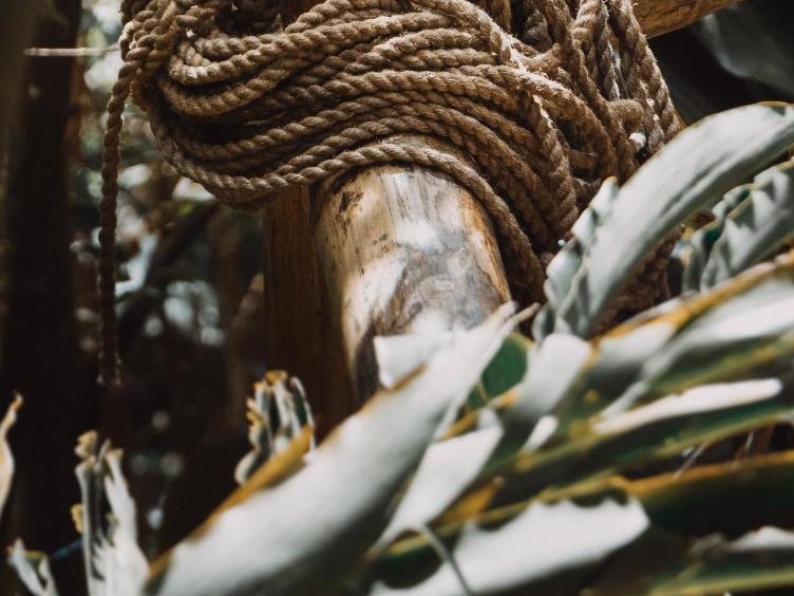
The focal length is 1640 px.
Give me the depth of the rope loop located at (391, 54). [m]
0.880 metres
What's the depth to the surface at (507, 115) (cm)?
90.3 centimetres
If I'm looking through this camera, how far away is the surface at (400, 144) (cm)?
86.7 centimetres
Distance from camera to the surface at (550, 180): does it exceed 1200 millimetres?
no
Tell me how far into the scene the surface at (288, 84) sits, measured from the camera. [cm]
90.0 centimetres
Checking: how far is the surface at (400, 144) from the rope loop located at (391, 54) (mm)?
50 millimetres
